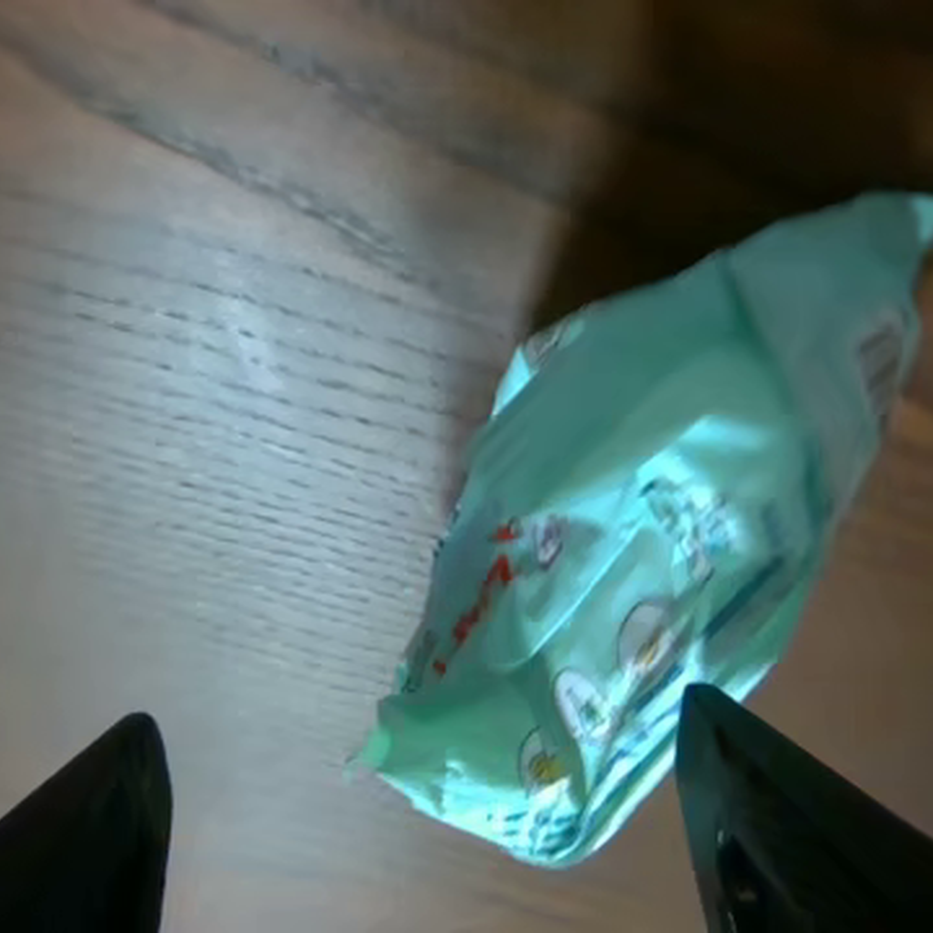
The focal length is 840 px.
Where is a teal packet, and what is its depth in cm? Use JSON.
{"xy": [677, 439], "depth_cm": 10.7}
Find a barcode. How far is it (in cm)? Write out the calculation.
Location: (879, 348)
Edge pixels: (878, 327), (878, 421)
Span in pixels = 421 − 327 = 94 px
Real span ≈ 1.2 cm
Depth = focal length × real span ÷ span in pixels = 840 × 1.2 ÷ 94 = 10.7 cm
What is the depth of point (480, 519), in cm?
12.2
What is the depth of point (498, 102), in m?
0.118
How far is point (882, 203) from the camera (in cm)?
11.5
